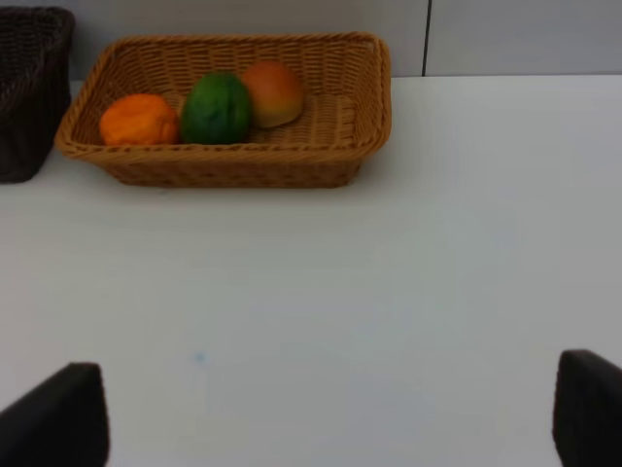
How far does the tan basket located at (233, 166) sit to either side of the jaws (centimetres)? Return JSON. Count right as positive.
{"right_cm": -6.9}
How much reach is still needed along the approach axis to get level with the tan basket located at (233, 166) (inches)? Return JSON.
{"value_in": 15.6}
